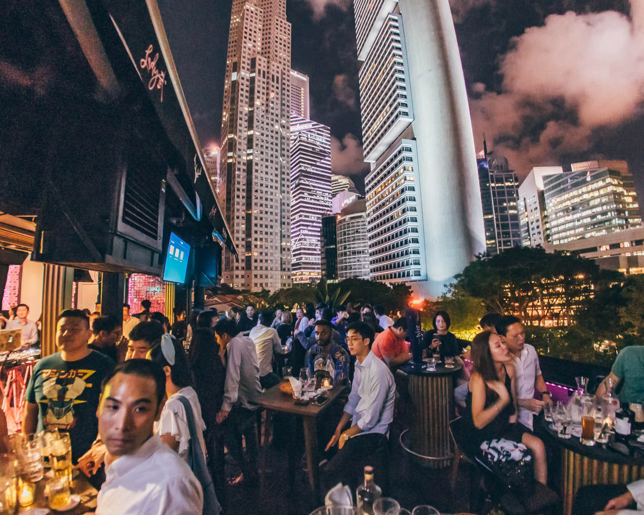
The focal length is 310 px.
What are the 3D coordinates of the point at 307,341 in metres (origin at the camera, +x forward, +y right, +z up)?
(6.10, -0.29, -1.66)

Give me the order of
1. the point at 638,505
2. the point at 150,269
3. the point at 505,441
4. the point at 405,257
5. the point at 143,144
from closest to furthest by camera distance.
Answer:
the point at 638,505 → the point at 505,441 → the point at 143,144 → the point at 150,269 → the point at 405,257

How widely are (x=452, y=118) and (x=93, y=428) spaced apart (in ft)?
234

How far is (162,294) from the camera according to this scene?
12930mm

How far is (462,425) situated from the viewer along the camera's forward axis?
2.95m

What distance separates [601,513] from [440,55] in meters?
77.1

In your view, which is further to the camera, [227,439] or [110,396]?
[227,439]

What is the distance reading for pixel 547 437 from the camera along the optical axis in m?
2.53

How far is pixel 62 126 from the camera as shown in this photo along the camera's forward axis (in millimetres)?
2648

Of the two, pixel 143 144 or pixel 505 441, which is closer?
pixel 505 441

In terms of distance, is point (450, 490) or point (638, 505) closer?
point (638, 505)

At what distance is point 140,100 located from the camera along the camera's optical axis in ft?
6.58

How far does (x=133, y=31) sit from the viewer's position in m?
1.57

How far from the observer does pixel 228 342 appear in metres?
3.92

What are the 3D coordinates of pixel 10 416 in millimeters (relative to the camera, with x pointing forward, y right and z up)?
(4598, -4615, -2359)

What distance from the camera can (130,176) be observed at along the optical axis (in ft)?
10.5

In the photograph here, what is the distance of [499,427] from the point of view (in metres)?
2.66

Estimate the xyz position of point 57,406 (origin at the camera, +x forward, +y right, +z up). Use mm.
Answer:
(2371, -2026, -1140)

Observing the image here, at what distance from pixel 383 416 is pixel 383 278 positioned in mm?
74384

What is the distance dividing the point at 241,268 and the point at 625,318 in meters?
70.9

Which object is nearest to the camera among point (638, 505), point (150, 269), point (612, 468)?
point (638, 505)

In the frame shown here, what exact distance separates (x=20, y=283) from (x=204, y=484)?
10.3m

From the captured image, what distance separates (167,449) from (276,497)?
8.48 ft
